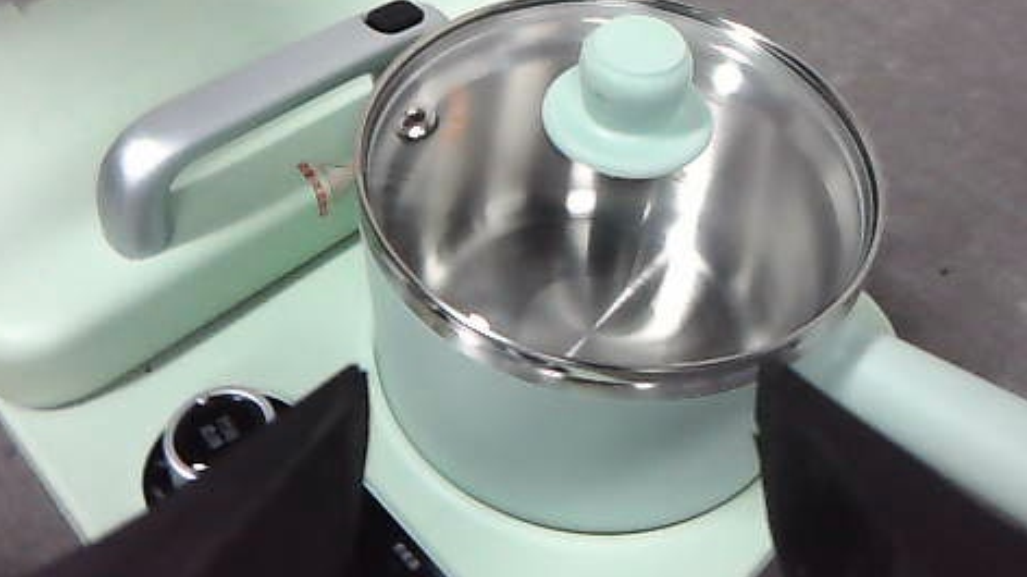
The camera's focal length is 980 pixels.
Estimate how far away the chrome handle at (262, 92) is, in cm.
33.5
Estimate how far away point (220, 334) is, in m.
0.344
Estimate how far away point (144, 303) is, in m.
0.319
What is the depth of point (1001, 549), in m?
0.079
